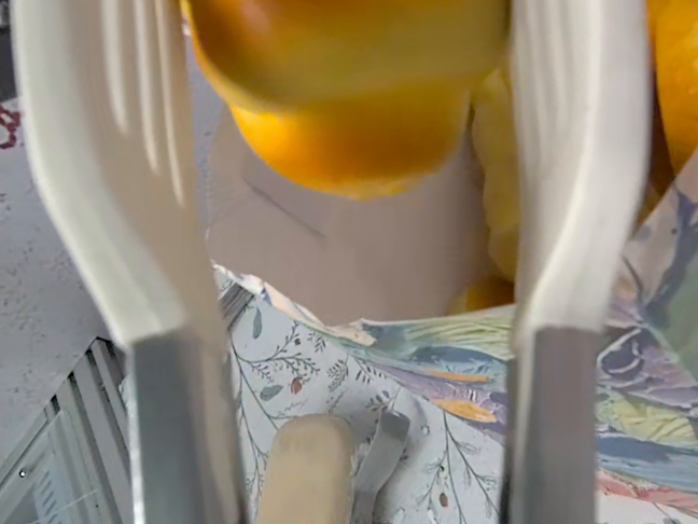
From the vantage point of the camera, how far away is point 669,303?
13.7cm

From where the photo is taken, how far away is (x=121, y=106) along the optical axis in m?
0.072

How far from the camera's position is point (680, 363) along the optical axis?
0.150m

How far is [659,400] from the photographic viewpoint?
0.581 ft

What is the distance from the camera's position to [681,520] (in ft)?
1.122

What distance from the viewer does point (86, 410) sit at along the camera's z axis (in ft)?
2.282

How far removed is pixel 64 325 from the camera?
0.707 meters

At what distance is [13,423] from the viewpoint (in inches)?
28.94
